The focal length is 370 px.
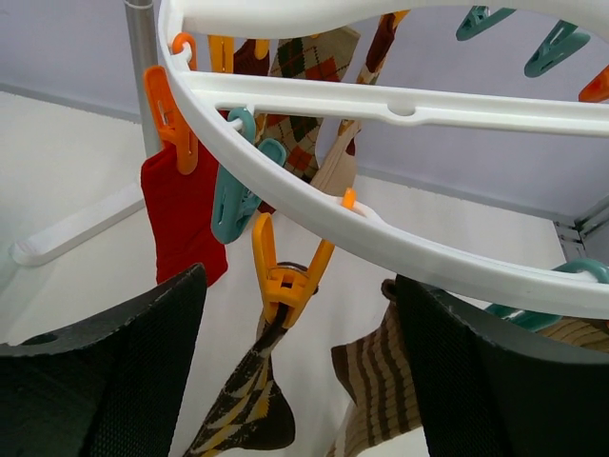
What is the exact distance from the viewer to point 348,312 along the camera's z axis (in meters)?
0.472

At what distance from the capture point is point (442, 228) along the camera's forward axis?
1.928 ft

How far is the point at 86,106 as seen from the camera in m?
0.583

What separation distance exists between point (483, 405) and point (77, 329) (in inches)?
3.44

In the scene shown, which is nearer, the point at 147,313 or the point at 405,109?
the point at 147,313

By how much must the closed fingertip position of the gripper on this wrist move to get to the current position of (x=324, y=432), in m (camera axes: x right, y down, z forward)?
(0.022, 0.197, 0.240)

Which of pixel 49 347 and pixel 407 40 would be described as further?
pixel 407 40

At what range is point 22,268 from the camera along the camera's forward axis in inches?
16.46

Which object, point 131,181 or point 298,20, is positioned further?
point 131,181

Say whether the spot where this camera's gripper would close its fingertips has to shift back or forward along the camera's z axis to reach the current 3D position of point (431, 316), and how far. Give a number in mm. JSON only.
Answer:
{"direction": "back", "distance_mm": 47}

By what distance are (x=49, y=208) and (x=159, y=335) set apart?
1.537 feet

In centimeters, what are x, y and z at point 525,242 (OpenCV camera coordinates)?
(36.0, 2.3, 60.6)

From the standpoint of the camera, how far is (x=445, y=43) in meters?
0.462

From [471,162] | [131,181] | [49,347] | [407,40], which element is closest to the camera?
[49,347]

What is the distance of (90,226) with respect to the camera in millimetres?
444

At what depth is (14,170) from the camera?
1.596 ft

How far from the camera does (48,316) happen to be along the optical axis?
39.6 centimetres

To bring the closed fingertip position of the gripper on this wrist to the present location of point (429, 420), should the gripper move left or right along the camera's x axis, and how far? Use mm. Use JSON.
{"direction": "right", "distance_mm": 37}

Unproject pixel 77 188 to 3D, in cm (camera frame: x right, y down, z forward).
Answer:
(-30.4, -5.3, 49.1)

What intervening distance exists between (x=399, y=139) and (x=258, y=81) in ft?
1.584

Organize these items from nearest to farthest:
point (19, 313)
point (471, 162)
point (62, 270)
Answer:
1. point (19, 313)
2. point (62, 270)
3. point (471, 162)

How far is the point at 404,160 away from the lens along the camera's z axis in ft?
2.033

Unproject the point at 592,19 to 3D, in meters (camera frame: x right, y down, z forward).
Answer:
(0.146, -0.106, 0.189)

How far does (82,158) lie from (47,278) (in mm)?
187

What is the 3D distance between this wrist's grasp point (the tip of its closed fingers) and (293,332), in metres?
0.313

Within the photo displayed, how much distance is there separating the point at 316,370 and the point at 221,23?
362mm

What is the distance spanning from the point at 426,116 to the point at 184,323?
0.116 m
